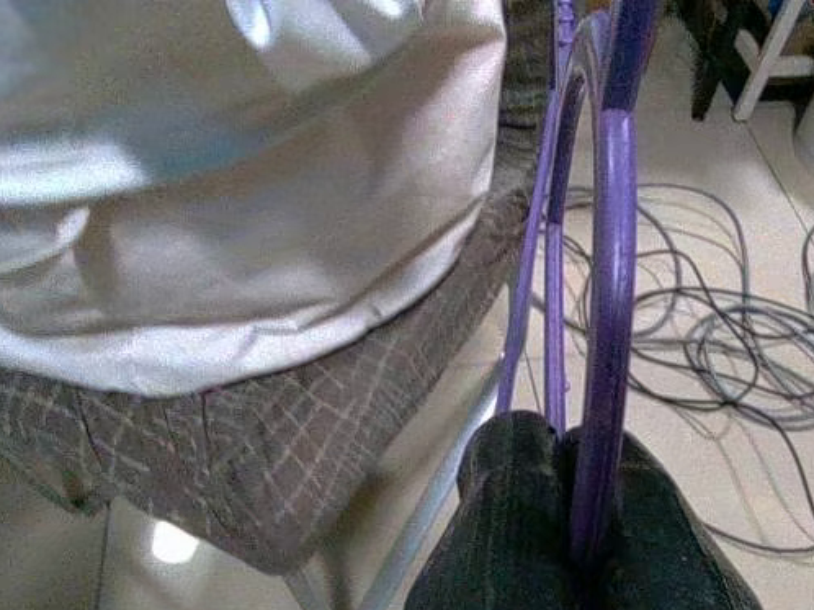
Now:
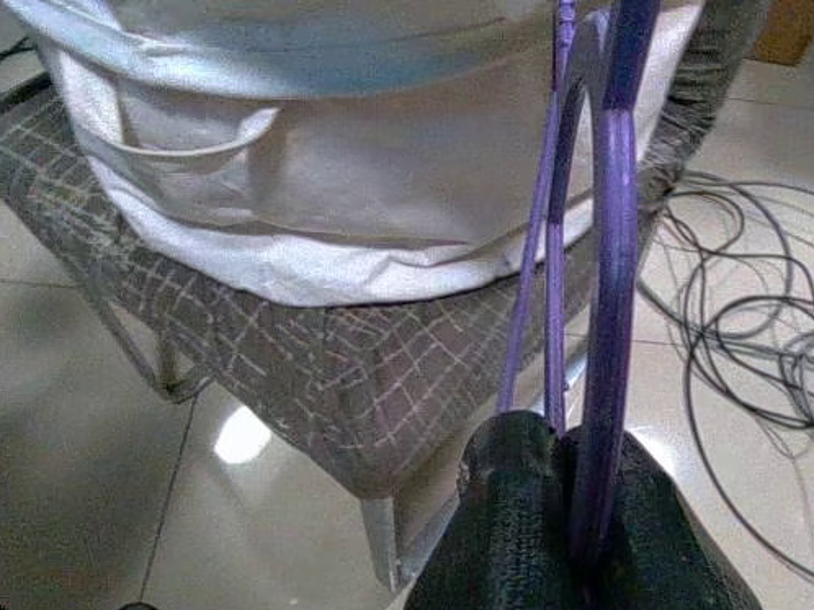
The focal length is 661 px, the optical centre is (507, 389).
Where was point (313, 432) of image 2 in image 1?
[209, 519]
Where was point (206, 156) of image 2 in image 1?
[29, 266]
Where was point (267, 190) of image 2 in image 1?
[108, 288]
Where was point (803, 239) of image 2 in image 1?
[683, 231]
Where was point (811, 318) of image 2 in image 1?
[704, 303]
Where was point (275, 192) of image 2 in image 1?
[118, 288]
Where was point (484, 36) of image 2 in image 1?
[283, 104]
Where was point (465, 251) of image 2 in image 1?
[333, 308]
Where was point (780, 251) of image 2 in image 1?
[664, 246]
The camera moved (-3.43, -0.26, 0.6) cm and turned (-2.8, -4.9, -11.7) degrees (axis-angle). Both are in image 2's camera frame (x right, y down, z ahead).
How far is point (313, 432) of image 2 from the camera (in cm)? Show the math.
Match in image 1: (209, 519)
Lens distortion: small
Without the rotation = (209, 519) rotated by (2.8, 4.9, 11.7) degrees = (260, 427)
Disparity in x = 260 - 313 = -53 px
Pixels from centre = 260 - 507 = -247 px
Depth = (focal length · move right - pixels from centre · move ahead) / disparity = (661 · (-3.43) - (-247) · 0.6) / (-53) = (-2267.23 - (-148.2)) / (-53) = -2119.03 / (-53) = 40.0 cm
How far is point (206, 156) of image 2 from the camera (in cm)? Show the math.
Match in image 1: (29, 266)
Lens distortion: small
Without the rotation = (29, 266) rotated by (2.8, 4.9, 11.7) degrees = (140, 155)
Disparity in x = 140 - 206 = -66 px
Pixels from centre = 140 - 507 = -367 px
Depth = (focal length · move right - pixels from centre · move ahead) / disparity = (661 · (-3.43) - (-367) · 0.6) / (-66) = (-2267.23 - (-220.2)) / (-66) = -2047.03 / (-66) = 31.0 cm
